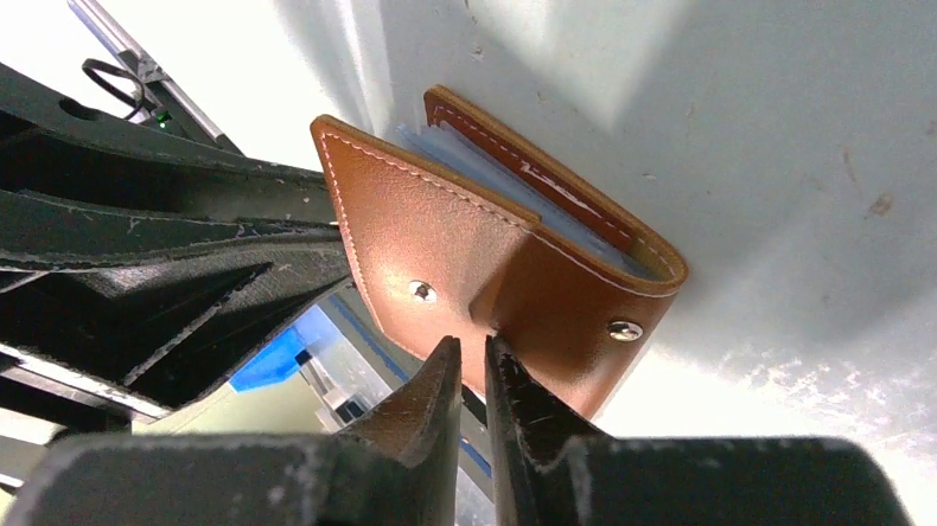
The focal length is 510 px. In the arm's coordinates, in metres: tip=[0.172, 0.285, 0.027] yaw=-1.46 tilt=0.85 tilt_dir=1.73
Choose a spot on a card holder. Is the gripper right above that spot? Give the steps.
Card holder: pixel (469, 273)
Going straight down, the gripper lands at: (516, 312)
Gap right in the image: about 0.000 m
Gap up in the image: about 0.033 m
Image right, in the arm's axes = (cos(yaw), sin(yaw)) = (cos(-1.46), sin(-1.46)) = (0.111, -0.994)
Image up, in the arm's axes = (-sin(yaw), cos(yaw)) = (0.994, 0.111)
Move = gap right * image right + gap up * image up = 0.000 * (0.111, -0.994) + 0.033 * (0.994, 0.111) = (0.033, 0.004) m
Target = tip + move = (0.172, 0.285) + (0.033, 0.004) = (0.205, 0.289) m
Length of the move = sqrt(0.033^2 + 0.004^2) = 0.033 m
Lined up (within 0.02 m)? 0.033 >= 0.02, so no
